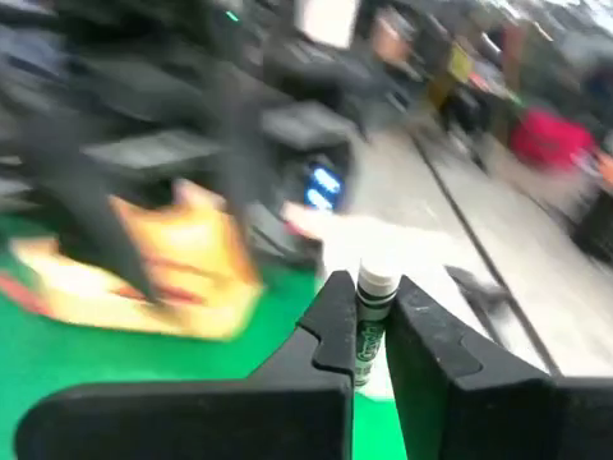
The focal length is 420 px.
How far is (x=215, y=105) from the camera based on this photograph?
0.553ft

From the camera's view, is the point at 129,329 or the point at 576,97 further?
the point at 576,97

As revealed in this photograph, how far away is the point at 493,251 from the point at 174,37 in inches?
111.24

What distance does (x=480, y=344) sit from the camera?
0.07 meters

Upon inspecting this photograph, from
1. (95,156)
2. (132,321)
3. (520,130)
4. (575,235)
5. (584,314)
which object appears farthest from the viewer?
(520,130)

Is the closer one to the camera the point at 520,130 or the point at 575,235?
the point at 575,235

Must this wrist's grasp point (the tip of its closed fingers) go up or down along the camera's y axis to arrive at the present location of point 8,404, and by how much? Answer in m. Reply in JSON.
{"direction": "down", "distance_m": 0.118}

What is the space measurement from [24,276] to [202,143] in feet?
1.25

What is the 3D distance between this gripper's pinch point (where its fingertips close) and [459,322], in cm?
3.3

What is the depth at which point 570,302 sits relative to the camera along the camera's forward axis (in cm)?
234.9

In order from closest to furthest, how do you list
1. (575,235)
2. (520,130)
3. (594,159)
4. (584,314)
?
(584,314)
(575,235)
(594,159)
(520,130)

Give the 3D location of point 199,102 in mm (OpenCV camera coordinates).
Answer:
(-42, -51, 170)

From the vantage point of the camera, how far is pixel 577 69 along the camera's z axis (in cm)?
408.1

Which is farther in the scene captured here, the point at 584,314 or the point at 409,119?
the point at 409,119

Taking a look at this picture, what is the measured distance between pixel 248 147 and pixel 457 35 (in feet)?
14.81

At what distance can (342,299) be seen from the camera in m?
0.09

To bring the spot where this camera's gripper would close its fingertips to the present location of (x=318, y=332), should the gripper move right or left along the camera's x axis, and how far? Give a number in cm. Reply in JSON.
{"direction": "left", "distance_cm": 1.7}

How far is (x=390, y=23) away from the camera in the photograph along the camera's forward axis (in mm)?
3721

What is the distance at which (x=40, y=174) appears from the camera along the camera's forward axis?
5.60 inches

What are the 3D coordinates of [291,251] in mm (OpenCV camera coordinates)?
(-19, 29, 589)

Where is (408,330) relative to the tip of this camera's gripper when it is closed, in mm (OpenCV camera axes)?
(0, 2, -30)

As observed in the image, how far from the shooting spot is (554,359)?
1.86 meters

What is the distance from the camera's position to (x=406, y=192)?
313.5cm

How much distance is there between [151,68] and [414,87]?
4365mm

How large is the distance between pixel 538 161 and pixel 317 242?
472.7 cm

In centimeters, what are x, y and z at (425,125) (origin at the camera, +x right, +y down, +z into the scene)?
(128.0, -111.1, 432.2)

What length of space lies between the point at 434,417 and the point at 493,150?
498.3 cm
